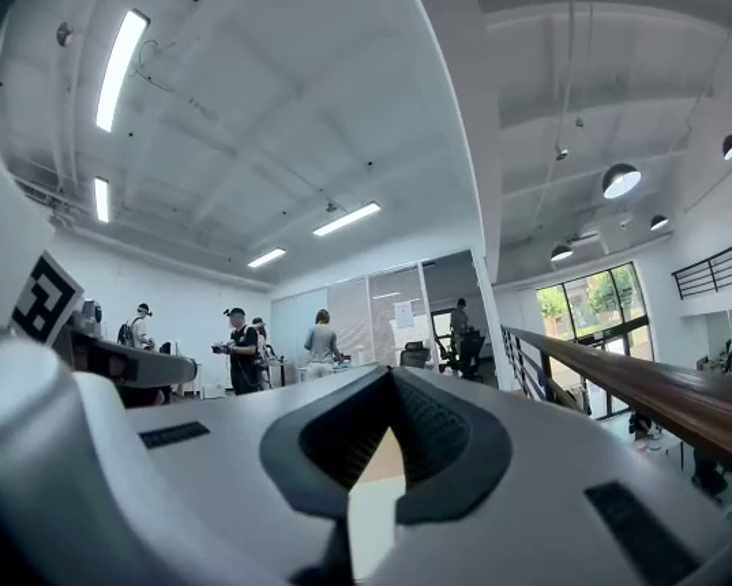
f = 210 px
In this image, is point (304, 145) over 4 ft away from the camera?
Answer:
Yes
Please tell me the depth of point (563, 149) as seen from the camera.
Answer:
Maybe 4.6 ft.
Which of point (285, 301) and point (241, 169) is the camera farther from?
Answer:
Point (285, 301) is deeper.
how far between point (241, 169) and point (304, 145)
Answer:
roughly 3.7 ft
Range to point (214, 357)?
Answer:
Somewhere near 13.8 ft.
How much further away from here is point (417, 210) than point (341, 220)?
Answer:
It's 2.5 ft farther away.
